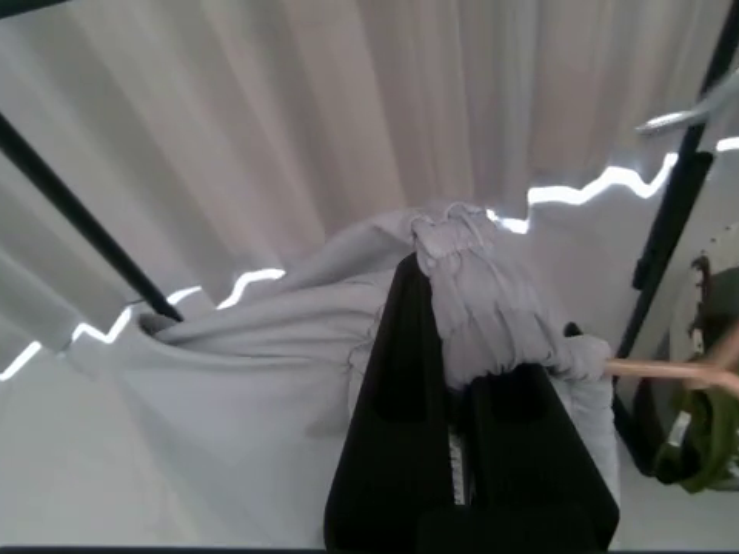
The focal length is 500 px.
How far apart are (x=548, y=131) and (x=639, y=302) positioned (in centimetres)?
66.0

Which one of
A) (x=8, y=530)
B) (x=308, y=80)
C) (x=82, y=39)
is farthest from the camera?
(x=8, y=530)

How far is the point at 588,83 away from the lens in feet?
4.135

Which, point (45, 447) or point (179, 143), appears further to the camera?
point (45, 447)

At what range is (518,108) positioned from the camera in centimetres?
125.2

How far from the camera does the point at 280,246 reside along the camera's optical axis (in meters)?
1.458

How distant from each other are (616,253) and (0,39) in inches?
59.63

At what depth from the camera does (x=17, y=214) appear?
1205 mm

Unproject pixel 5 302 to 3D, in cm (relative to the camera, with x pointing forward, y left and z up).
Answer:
(138.7, 98.1, -6.9)

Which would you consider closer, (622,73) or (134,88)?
(134,88)

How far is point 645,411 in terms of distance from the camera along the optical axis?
105.1cm

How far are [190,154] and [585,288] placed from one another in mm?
1098

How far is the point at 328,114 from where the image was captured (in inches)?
46.97

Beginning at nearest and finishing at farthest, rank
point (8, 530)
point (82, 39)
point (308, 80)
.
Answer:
point (82, 39), point (308, 80), point (8, 530)

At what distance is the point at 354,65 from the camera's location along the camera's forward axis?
43.64 inches

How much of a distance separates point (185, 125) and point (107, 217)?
0.312m

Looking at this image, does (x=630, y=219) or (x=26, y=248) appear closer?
(x=26, y=248)

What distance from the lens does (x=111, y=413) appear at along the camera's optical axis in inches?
56.03

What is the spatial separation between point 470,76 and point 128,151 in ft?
2.617

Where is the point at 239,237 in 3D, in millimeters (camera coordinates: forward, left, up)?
(1409, 358, 109)

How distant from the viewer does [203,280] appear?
4.786 feet

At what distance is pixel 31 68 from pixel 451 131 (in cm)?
89.9

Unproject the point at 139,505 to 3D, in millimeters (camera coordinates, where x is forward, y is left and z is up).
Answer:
(1272, 576, -576)
